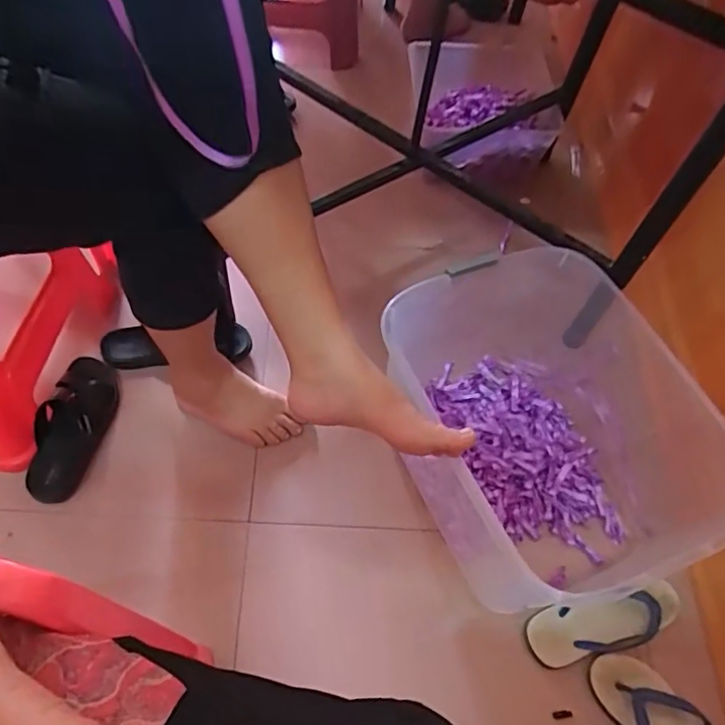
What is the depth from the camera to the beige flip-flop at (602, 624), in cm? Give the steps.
Opposite edges: (526, 646), (679, 603)
Real size across the view ≈ 22.9 cm
Apparent size = √((679 - 526)² + (646 - 603)²) = 159 px
Focal length ≈ 570 px
Distance = focal length · real size / apparent size = 570 · 22.9 / 159 = 82.1 cm
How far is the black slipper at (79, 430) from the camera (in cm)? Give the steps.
Opposite edges: (103, 361), (33, 498)
Real size across the view ≈ 24.8 cm
Apparent size = √((103 - 33)² + (498 - 361)²) = 154 px
Distance = focal length · real size / apparent size = 570 · 24.8 / 154 = 91.8 cm
